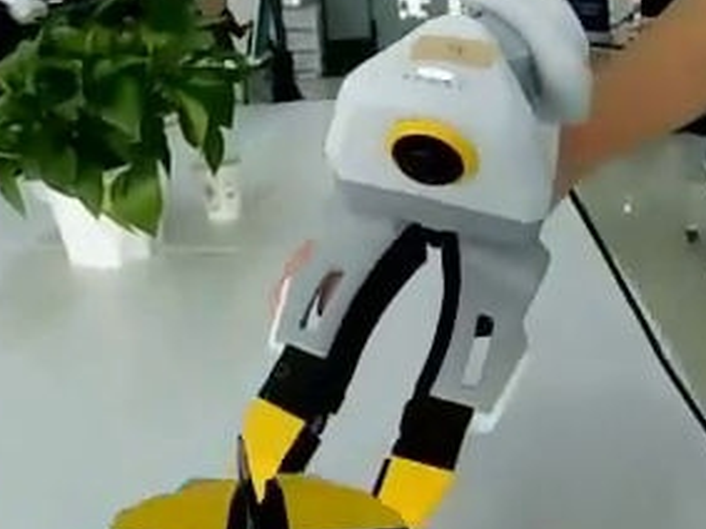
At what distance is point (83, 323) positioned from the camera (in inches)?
19.18

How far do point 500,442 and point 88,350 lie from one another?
0.36 meters

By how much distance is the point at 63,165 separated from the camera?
455 millimetres

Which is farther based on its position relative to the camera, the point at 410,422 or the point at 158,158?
the point at 158,158

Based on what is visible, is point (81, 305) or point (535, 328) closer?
point (535, 328)

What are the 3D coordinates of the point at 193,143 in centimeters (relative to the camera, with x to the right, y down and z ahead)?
(-17.3, -13.4, 55.0)

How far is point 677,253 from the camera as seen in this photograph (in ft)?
7.38

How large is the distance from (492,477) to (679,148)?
4.78 m

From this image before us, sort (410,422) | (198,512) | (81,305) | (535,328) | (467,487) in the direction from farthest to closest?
(81,305) → (535,328) → (467,487) → (410,422) → (198,512)

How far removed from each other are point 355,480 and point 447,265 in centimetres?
18.5

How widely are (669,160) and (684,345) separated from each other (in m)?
2.67

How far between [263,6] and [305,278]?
178.7 cm

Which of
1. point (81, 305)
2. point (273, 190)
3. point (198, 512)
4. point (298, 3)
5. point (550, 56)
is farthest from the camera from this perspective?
point (298, 3)

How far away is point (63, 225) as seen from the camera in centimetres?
58.6

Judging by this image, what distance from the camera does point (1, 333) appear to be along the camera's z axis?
0.46 metres

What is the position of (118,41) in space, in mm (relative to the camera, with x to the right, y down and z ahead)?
(-255, -252, 509)

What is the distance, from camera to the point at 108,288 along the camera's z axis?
1.830 feet

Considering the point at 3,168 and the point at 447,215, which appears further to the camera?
the point at 3,168

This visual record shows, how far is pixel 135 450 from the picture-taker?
1.094ft

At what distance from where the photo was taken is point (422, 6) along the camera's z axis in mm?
5336

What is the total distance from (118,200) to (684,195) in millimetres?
3474

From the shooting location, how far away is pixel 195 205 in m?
0.80

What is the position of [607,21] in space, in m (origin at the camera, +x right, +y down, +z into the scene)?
(3.068, -2.690, 5.125)
